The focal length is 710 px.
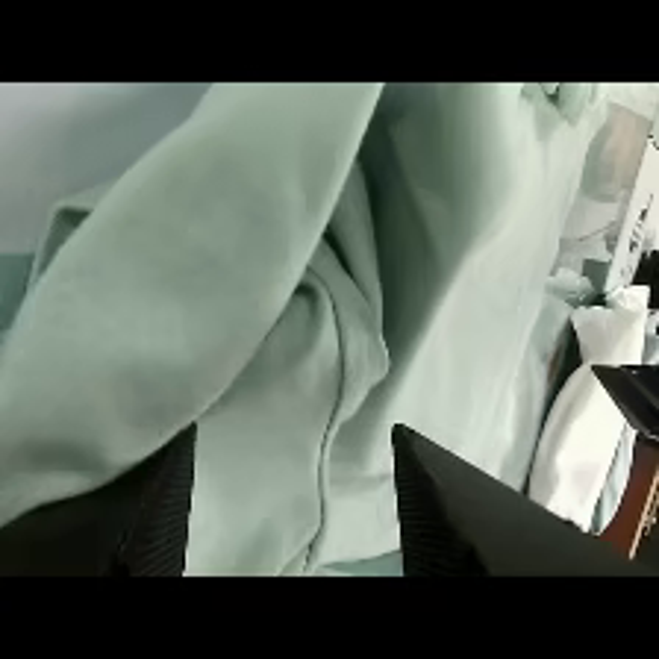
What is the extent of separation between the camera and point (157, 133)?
0.185m

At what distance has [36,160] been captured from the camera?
159 millimetres

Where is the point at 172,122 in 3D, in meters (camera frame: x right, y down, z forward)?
(-0.036, -0.058, 0.188)

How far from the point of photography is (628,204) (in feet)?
2.536

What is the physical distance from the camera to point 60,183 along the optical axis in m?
0.165

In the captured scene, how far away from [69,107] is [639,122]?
2.233ft

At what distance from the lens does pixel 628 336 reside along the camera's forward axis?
747 mm

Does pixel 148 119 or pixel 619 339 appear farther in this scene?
pixel 619 339

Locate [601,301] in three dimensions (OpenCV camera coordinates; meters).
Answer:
(0.333, -0.045, 0.798)

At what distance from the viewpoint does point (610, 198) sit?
0.693m

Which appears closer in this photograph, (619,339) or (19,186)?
(19,186)

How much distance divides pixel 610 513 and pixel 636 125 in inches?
22.25

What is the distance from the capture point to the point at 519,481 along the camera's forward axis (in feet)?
2.420

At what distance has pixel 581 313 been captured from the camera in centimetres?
73.5

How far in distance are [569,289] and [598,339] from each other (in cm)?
11.0

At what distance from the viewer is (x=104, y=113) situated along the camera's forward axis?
17.1cm

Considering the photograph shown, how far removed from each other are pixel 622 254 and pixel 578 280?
19.1 cm

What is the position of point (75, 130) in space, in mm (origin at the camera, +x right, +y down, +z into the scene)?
(-54, -49, 165)

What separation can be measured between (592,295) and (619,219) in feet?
0.284

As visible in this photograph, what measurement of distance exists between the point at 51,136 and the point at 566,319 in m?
0.620
